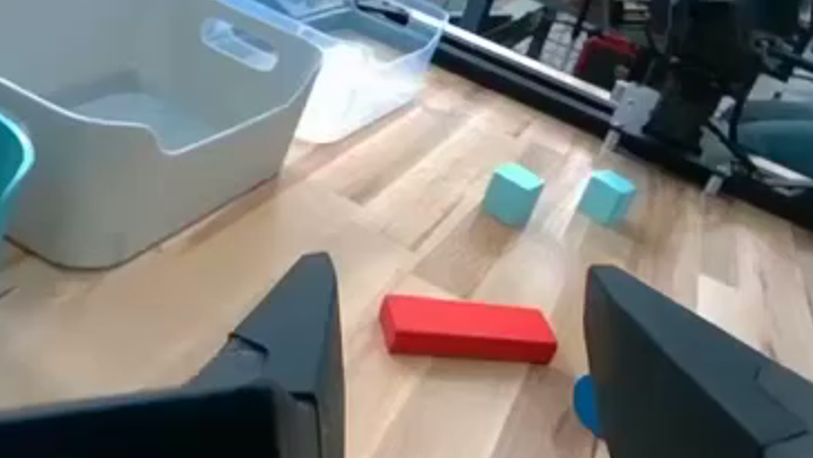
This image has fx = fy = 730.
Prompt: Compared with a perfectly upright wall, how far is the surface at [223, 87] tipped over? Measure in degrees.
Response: 9°

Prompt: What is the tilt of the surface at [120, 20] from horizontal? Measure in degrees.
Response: 86°

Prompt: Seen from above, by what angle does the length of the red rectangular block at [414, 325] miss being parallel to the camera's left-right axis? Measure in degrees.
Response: 10°

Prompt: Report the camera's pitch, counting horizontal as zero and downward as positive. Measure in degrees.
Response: 30°

